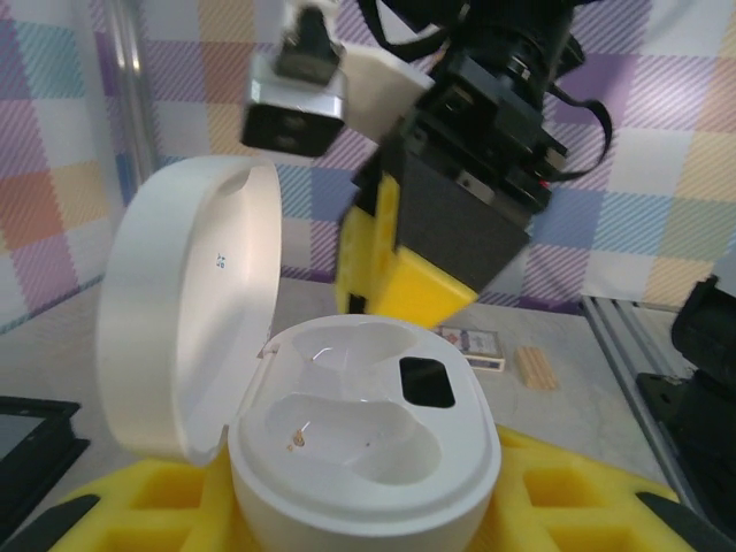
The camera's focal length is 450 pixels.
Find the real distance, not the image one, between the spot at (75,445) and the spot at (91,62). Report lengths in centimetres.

55.9 centimetres

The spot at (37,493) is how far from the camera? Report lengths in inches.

12.9 inches

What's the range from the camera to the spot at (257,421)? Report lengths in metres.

0.063 metres

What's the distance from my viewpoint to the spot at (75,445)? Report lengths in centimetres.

37.0 centimetres

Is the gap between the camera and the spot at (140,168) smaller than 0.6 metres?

No

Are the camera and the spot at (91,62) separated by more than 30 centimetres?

Yes

